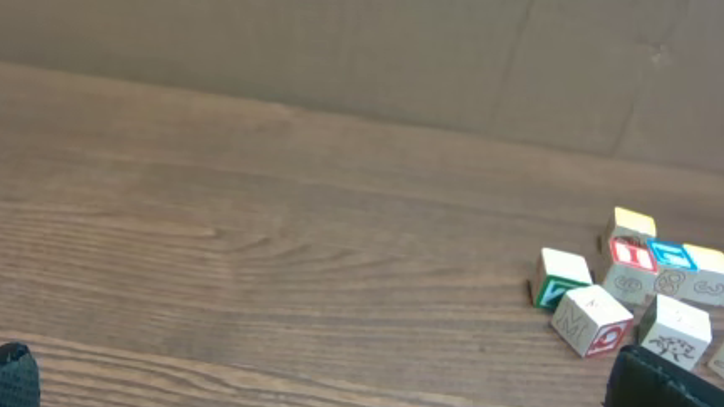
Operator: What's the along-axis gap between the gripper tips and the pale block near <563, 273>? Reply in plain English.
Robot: Ignoring sideways offset, the pale block near <563, 273> is ahead of the fingertips along the gripper's axis by 22.9 centimeters.
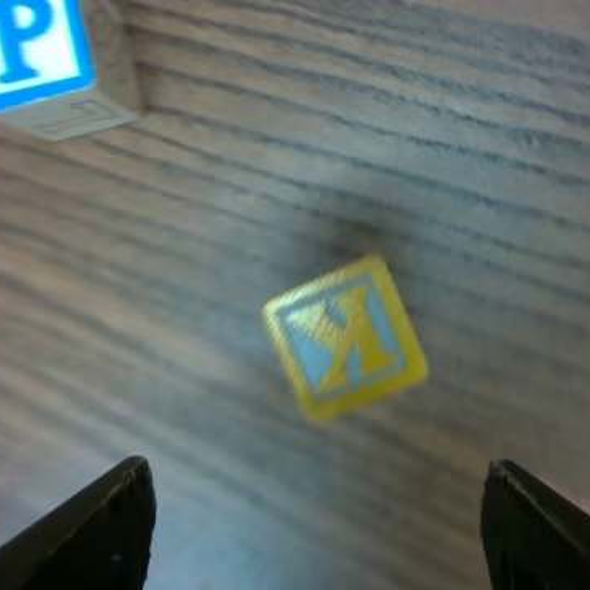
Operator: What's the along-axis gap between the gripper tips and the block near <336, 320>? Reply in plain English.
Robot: Ignoring sideways offset, the block near <336, 320> is ahead of the fingertips along the gripper's axis by 5.6 centimeters.
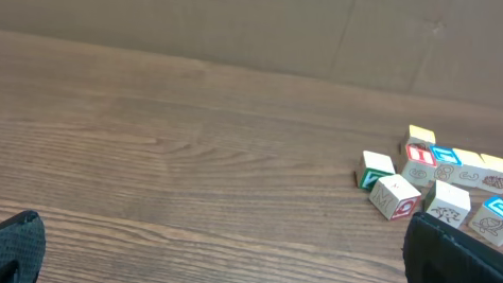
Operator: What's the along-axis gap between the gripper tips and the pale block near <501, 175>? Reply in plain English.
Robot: Ignoring sideways offset, the pale block near <501, 175> is ahead of the fingertips along the gripper's axis by 24.6 centimeters.
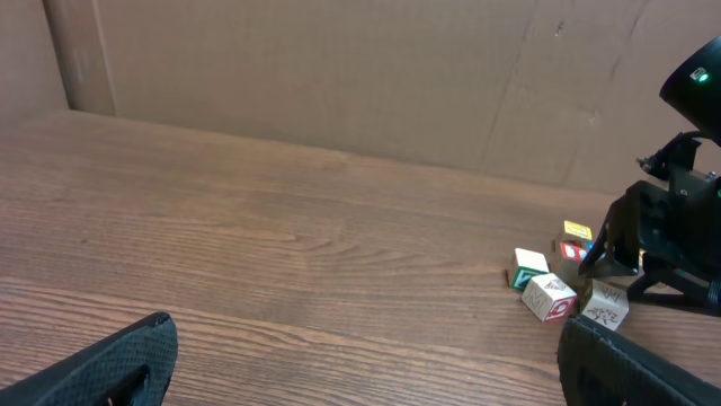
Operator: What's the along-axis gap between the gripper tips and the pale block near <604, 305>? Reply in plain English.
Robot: Ignoring sideways offset, the pale block near <604, 305> is ahead of the fingertips along the gripper's axis by 18.6 centimeters.
